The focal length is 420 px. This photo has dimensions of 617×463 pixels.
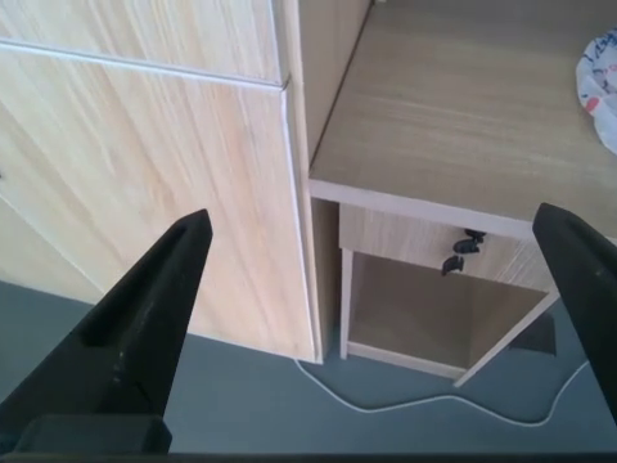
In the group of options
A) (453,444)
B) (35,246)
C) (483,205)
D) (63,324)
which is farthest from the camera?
(63,324)

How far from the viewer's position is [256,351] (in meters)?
1.020

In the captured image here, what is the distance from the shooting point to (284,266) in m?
0.556

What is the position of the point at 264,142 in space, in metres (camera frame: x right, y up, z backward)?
(-0.037, 0.076, -0.367)

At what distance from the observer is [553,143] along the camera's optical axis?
16.53 inches

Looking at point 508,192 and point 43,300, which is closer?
point 508,192

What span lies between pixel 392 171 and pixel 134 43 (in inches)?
9.47

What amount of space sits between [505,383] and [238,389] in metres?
0.619

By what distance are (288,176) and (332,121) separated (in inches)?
3.60

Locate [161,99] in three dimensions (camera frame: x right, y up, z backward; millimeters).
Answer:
(-121, 109, -358)

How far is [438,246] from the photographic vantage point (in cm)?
45.3

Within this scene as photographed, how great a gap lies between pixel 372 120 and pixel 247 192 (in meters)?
0.151

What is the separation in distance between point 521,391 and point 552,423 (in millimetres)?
87

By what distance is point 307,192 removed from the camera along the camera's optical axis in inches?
16.86

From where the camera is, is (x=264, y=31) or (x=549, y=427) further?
(x=549, y=427)

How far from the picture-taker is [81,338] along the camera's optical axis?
0.084 metres

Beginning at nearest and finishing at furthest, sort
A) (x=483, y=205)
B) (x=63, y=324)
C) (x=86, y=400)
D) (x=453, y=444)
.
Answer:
(x=86, y=400) → (x=483, y=205) → (x=453, y=444) → (x=63, y=324)

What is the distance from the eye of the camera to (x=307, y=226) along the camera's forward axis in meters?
0.478

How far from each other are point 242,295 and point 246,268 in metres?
0.108

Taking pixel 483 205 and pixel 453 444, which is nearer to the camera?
pixel 483 205

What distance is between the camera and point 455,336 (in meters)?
0.880

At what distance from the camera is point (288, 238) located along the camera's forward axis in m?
0.493

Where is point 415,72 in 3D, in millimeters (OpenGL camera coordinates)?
(126, 184, -487)
